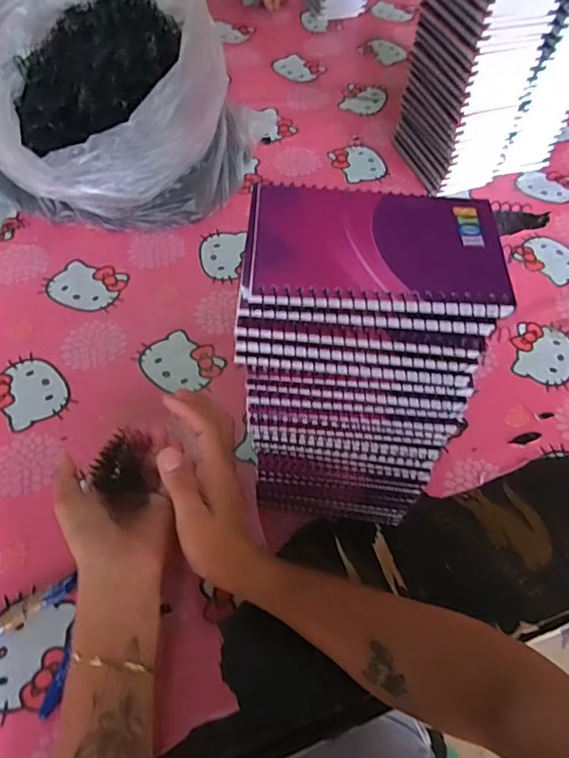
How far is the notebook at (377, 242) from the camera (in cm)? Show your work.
Opposite edges: (246, 244), (506, 263)
Actual span ≈ 13.6 cm
Span in pixels = √((506 − 246)² + (263 − 244)²) = 261 px
Focal length ≈ 540 px
Depth = focal length × actual span / span in pixels = 540 × 13.6 / 261 = 28.1 cm
